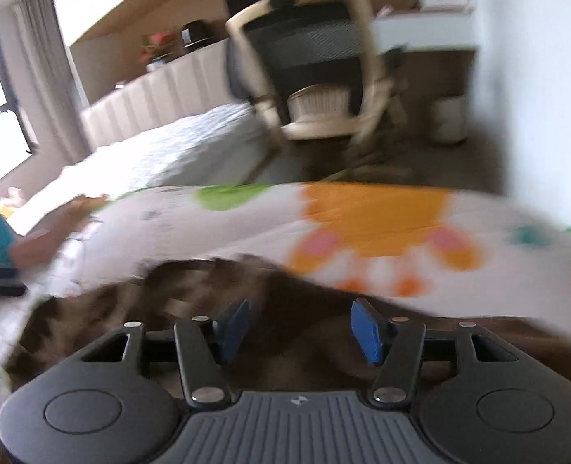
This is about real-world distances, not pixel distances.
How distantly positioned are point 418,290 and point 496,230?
4.46 inches

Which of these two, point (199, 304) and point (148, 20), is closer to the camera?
point (199, 304)

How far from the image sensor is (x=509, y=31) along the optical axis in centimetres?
60.2

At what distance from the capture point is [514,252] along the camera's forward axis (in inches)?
8.79

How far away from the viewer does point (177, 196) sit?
19.00 inches

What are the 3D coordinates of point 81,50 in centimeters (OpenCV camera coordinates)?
(-150.3, -131.1, 158.9)

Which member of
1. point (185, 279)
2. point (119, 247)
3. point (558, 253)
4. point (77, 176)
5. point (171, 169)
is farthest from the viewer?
point (77, 176)

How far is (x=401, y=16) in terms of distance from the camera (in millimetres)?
982

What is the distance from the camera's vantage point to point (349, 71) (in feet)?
2.923

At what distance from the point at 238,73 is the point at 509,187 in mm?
1083

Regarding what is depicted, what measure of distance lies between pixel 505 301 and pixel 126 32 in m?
2.637

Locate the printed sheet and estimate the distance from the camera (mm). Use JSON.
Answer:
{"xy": [254, 217], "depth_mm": 369}

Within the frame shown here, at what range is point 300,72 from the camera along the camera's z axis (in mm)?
954

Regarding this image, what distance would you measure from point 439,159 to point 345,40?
92.8 cm

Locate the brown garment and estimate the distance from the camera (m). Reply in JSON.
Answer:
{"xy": [196, 292], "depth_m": 0.290}

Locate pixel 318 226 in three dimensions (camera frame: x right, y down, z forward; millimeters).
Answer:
(34, -6, 325)

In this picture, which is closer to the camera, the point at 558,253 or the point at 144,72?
the point at 558,253

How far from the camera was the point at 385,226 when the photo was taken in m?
0.297

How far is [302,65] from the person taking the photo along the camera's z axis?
3.072 ft
